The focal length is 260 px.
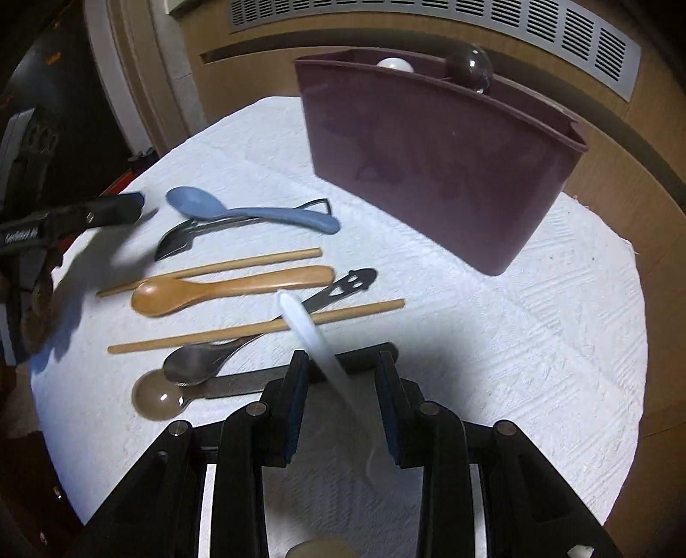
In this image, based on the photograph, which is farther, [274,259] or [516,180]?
[274,259]

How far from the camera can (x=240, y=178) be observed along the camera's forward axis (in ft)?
0.722

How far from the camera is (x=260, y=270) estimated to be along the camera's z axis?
0.164m

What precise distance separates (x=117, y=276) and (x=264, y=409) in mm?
203

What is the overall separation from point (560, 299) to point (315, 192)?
0.204 m

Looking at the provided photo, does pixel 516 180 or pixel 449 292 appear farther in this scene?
pixel 449 292

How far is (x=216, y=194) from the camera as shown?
210 millimetres

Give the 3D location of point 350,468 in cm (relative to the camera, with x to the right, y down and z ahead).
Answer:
(0.4, 8.3, 10.3)

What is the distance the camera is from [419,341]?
135mm

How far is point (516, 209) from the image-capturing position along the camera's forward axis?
104 mm

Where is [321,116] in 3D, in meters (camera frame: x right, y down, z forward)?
(-0.013, -0.121, 0.154)

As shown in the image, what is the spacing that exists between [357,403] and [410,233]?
0.376 ft

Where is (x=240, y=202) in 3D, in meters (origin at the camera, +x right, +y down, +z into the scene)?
(-0.084, -0.074, 0.201)

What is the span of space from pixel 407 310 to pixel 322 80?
0.498ft

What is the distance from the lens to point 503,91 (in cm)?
11.1

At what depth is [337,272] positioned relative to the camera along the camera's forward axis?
16.0cm

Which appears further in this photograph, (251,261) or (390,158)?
(251,261)

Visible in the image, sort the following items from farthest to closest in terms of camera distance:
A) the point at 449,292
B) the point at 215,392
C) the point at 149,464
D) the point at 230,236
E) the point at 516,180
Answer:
the point at 230,236
the point at 449,292
the point at 215,392
the point at 516,180
the point at 149,464

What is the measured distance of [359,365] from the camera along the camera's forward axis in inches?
5.05

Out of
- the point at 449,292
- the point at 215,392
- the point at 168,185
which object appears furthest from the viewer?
the point at 168,185

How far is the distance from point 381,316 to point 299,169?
15.7cm

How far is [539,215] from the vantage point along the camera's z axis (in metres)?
0.102
